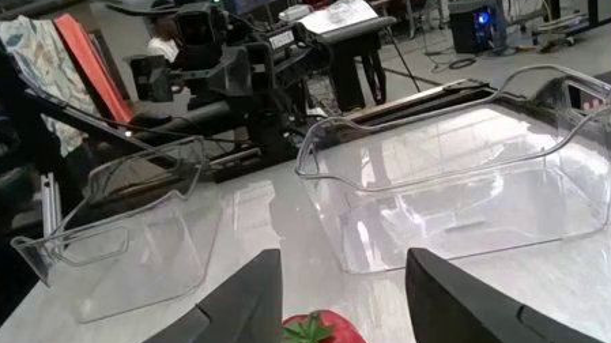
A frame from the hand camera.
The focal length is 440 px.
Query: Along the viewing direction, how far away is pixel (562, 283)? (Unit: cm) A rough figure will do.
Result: That's 31 cm.
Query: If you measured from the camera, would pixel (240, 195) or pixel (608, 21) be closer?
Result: The nearer one is pixel (240, 195).
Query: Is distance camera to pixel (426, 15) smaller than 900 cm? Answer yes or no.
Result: Yes
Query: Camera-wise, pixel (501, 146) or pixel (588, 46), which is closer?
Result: Pixel (501, 146) is closer to the camera.
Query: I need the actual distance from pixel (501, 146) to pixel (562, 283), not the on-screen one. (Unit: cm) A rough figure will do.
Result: It's about 28 cm.
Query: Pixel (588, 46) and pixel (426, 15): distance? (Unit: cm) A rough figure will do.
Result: Approximately 198 cm.
